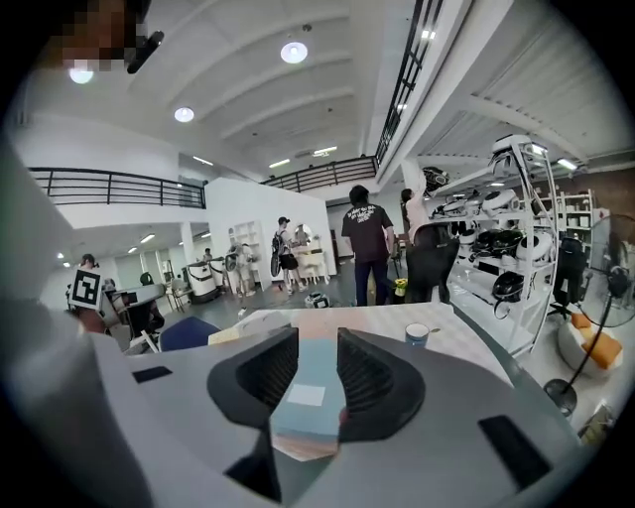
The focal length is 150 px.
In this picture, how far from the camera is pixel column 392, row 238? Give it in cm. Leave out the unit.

156.5

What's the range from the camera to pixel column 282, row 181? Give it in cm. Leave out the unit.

541.2

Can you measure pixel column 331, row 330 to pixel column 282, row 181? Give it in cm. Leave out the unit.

594.2

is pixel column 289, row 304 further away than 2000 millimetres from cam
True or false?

True

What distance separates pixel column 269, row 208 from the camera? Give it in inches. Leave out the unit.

150.6

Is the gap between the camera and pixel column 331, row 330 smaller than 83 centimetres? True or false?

True

